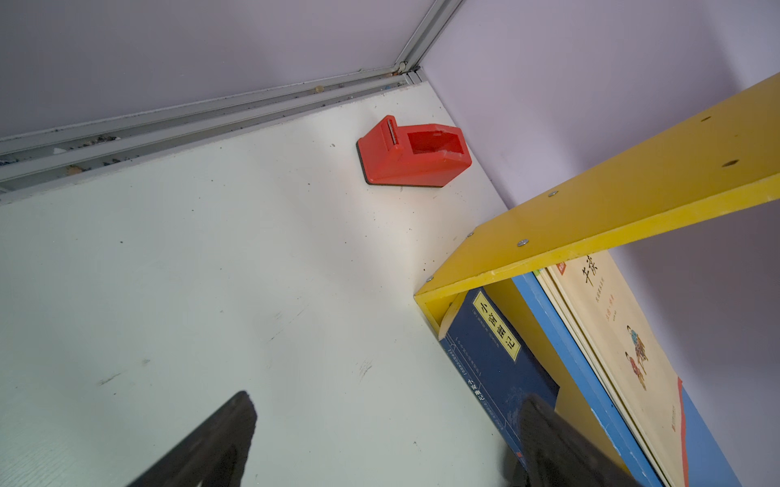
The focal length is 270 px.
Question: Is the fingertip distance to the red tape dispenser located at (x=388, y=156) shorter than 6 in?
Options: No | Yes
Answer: No

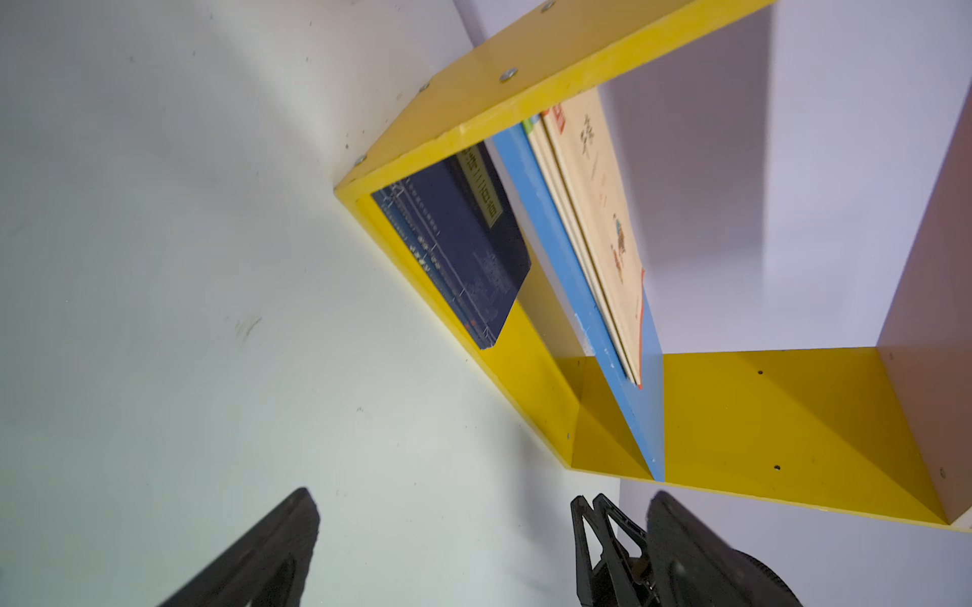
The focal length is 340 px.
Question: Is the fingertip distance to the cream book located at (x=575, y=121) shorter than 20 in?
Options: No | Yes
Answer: Yes

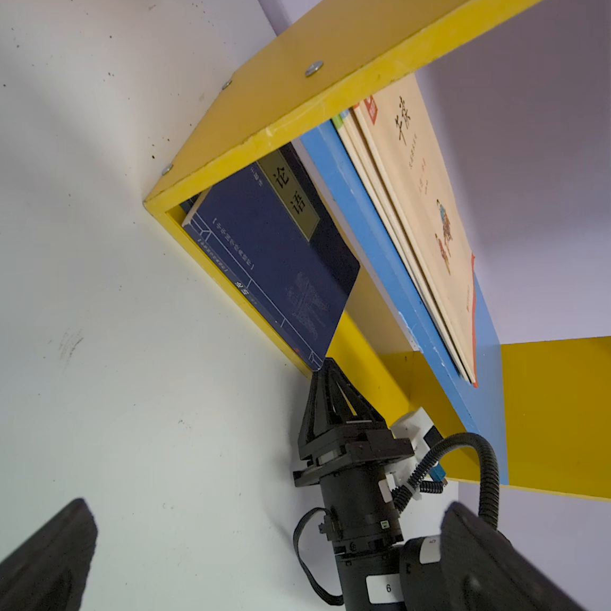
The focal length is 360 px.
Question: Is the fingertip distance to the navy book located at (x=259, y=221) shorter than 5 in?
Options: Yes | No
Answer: No

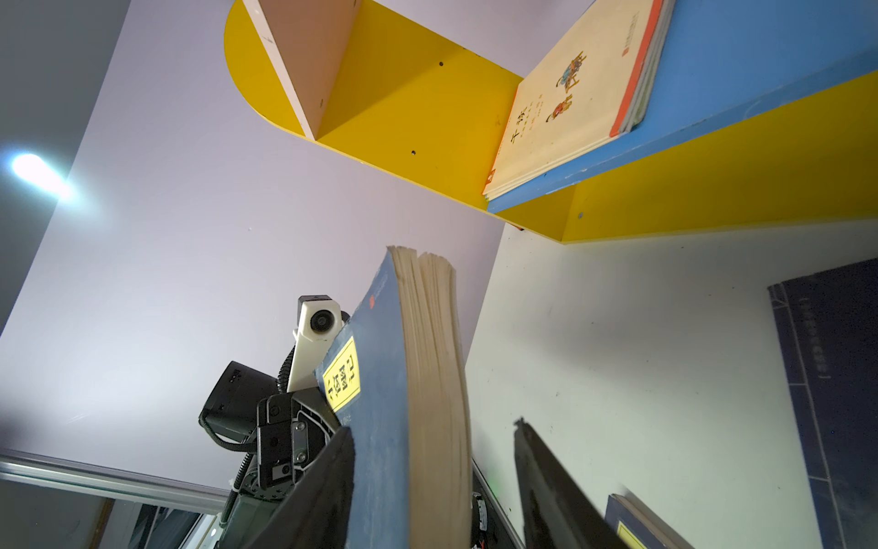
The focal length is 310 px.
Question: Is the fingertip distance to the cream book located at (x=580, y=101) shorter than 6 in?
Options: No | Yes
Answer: No

